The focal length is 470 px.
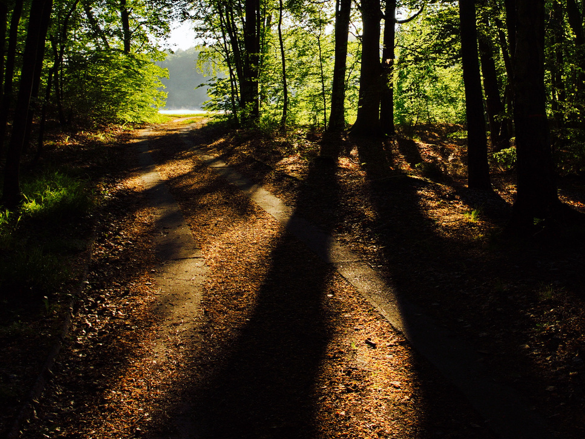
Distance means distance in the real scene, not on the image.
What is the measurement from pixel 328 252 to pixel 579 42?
1275 cm

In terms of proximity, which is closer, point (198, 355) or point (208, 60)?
point (198, 355)

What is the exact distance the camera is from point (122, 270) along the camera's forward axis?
6943mm

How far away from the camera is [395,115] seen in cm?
3401

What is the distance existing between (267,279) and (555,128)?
698 cm

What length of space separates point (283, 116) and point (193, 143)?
13.2ft

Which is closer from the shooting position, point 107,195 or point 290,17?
point 107,195

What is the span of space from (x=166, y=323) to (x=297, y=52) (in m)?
21.2

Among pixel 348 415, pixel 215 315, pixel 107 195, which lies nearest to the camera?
pixel 348 415

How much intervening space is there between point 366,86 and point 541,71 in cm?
916

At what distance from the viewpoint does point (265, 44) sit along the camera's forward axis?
22236 mm

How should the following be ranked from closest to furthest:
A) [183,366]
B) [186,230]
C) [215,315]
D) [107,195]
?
1. [183,366]
2. [215,315]
3. [186,230]
4. [107,195]

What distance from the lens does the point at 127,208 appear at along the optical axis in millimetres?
9792

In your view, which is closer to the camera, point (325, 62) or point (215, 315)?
point (215, 315)

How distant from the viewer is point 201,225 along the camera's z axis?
8.88 meters

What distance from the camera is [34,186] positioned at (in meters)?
9.39

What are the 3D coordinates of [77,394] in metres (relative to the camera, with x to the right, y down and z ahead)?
(-1.95, 1.58, 4.37)

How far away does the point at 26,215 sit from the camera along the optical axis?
8.12 metres

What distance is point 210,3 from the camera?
19.8 meters

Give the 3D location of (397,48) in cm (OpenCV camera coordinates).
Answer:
(487, -801, 2123)

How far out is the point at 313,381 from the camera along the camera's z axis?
435 cm

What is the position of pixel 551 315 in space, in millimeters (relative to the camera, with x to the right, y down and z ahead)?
(2606, 956, 4677)

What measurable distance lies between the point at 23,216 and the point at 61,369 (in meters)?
4.43
